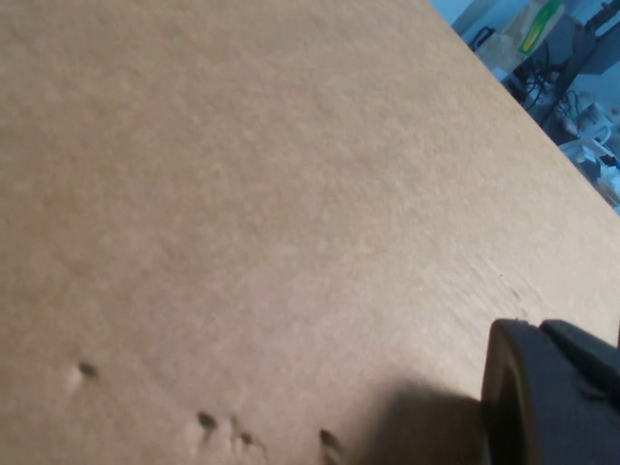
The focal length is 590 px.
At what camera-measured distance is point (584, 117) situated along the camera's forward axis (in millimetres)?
1897

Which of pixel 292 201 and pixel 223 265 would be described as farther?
pixel 292 201

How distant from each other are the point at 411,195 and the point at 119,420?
102 mm

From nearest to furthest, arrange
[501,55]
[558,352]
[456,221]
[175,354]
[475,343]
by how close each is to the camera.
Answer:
[175,354] → [558,352] → [475,343] → [456,221] → [501,55]

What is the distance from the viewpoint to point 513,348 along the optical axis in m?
0.102

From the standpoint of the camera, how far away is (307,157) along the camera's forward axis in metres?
0.131

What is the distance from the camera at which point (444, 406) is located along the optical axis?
0.366ft

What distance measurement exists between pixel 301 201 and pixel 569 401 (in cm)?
6.1

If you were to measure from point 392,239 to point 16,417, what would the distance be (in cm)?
8.9

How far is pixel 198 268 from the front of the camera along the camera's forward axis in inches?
3.62

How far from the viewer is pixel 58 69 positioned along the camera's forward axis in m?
0.097

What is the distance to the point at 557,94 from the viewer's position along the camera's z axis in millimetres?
1902

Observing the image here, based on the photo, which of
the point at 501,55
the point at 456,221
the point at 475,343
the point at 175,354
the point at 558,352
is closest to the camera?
the point at 175,354

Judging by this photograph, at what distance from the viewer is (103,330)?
7.6 cm

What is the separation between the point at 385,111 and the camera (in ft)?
0.562

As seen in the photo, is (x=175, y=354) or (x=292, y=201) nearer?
(x=175, y=354)

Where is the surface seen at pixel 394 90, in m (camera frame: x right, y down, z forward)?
(0.029, -0.047, 0.185)

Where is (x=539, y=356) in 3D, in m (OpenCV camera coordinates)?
(0.039, 0.019, 0.099)

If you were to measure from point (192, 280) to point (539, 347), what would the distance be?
0.060 metres

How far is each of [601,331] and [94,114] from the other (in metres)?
0.158

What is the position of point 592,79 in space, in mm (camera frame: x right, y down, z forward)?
(923, -513, 1893)

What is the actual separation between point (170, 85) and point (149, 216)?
0.111 ft

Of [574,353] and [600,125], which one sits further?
[600,125]
